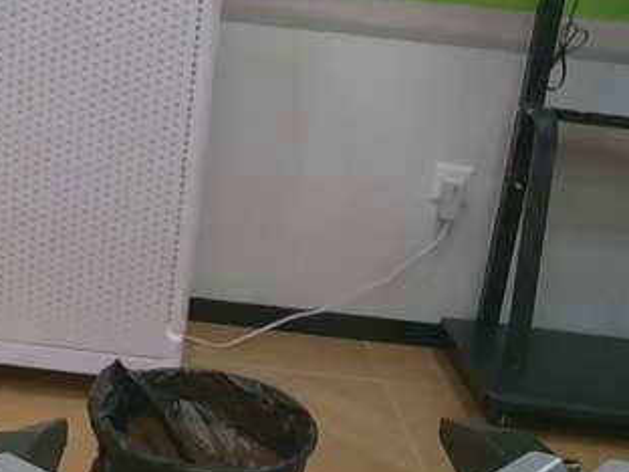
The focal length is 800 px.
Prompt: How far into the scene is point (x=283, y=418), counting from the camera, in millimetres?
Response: 862 mm

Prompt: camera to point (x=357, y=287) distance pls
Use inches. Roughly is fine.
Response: 74 in

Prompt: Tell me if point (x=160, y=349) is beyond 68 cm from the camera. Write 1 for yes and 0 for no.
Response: 1

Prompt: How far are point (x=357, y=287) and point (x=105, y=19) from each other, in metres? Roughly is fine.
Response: 0.92 m

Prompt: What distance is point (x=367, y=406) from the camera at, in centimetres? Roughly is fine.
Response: 155 cm

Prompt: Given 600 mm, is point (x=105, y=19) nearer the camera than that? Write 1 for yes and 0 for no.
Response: 0

